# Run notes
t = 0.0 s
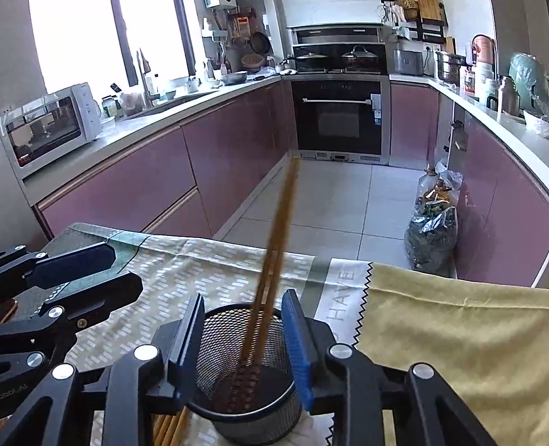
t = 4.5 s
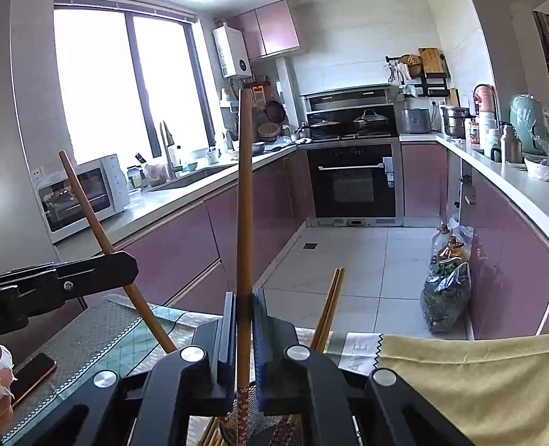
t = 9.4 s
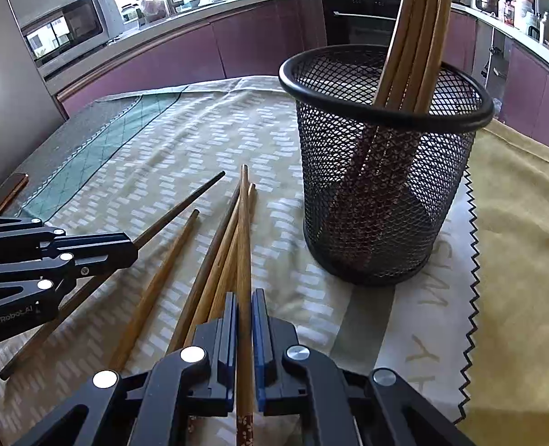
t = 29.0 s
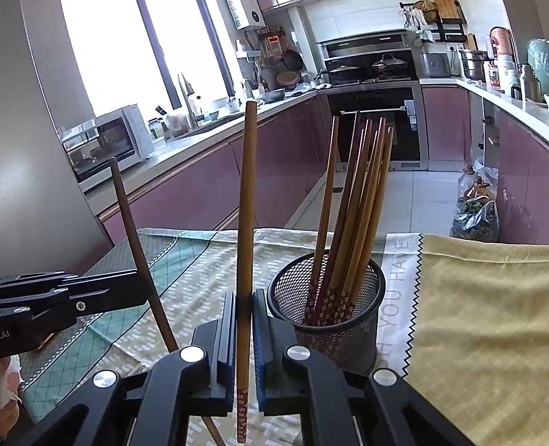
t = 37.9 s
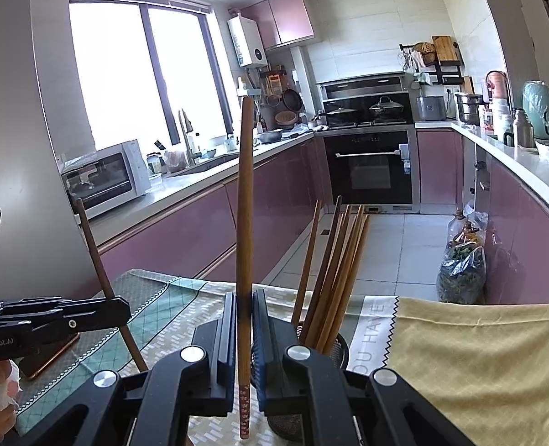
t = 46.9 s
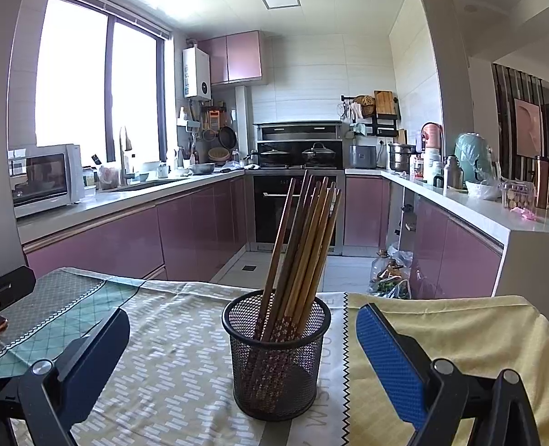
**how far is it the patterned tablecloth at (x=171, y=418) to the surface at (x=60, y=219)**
Roughly 0.800 metres

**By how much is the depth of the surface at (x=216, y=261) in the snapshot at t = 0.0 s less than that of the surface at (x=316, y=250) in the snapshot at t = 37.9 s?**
1.726 metres

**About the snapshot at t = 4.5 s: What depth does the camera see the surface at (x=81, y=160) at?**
Roughly 1.293 metres

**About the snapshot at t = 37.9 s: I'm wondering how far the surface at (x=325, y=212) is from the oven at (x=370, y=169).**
Roughly 0.623 metres

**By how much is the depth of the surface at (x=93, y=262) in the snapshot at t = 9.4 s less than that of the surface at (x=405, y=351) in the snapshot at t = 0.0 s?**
0.107 metres

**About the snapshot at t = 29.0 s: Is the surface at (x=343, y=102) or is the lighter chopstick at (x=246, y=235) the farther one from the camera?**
The surface at (x=343, y=102)

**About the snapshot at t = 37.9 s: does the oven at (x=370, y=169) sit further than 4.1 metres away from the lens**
No

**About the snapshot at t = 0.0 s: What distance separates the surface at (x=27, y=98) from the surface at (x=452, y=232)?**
Roughly 2.101 metres

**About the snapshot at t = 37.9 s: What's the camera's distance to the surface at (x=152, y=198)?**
Roughly 1.040 metres

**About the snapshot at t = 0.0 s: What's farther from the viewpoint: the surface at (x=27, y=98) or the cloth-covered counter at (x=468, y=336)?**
The surface at (x=27, y=98)

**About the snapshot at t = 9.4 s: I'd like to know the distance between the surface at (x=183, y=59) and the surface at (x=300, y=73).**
Roughly 1.011 metres

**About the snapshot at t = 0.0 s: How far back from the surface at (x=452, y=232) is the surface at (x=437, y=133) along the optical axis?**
Roughly 0.629 metres

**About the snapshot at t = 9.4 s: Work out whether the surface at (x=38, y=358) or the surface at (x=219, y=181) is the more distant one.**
The surface at (x=219, y=181)

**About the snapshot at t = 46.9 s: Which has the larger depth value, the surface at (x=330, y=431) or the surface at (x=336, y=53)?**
The surface at (x=336, y=53)

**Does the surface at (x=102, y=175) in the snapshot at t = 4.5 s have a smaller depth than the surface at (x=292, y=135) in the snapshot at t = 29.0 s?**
Yes

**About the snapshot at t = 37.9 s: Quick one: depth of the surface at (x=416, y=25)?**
Roughly 1.978 metres

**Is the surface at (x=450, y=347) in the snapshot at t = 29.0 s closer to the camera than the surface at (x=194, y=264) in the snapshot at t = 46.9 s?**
Yes

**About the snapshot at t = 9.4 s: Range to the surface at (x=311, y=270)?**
Roughly 0.153 metres

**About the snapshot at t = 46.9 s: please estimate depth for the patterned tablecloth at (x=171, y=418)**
Roughly 0.202 metres

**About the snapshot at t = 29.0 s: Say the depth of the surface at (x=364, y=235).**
Roughly 0.212 metres

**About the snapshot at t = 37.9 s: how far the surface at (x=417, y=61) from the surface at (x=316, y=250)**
Roughly 2.054 metres

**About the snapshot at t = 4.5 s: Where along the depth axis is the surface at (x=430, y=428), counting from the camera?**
Roughly 0.047 metres

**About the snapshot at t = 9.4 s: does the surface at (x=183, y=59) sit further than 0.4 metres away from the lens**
Yes

